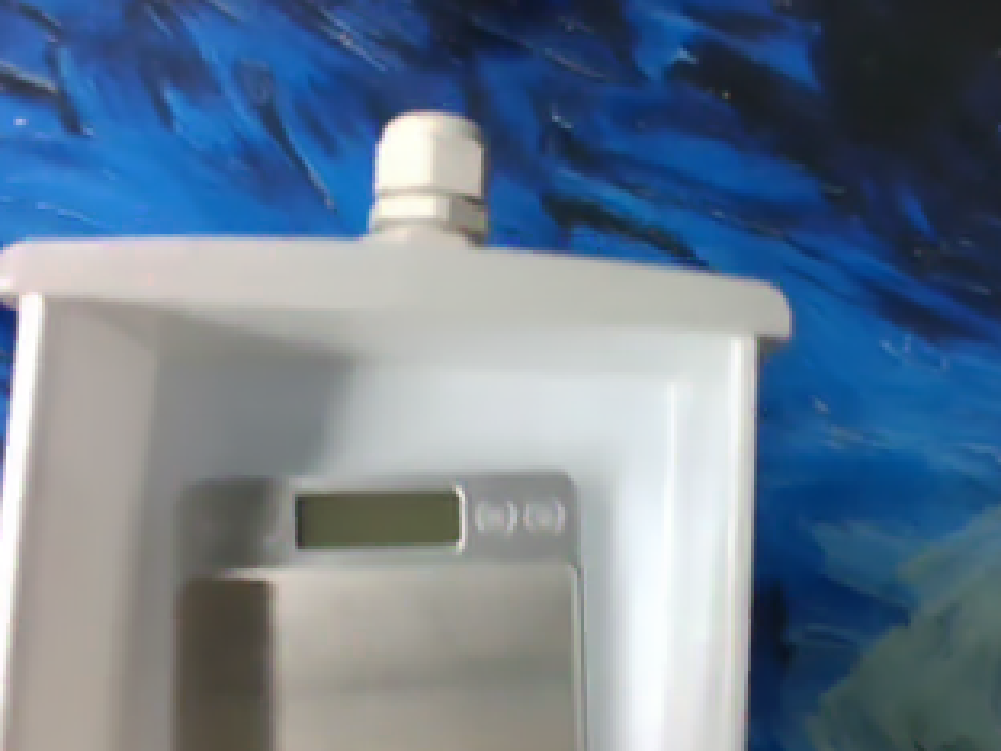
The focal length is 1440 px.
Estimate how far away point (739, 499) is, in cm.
30.2
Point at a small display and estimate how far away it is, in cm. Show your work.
Location: (364, 518)
Endpoints: (296, 519), (460, 519)
Size in pixels = 460 - 296 = 164 px
True size ≈ 4.2 cm
Depth = focal length × true size / size in pixels = 1440 × 4.2 / 164 = 36.9 cm
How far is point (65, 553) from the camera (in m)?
0.319
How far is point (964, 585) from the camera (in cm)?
48.7
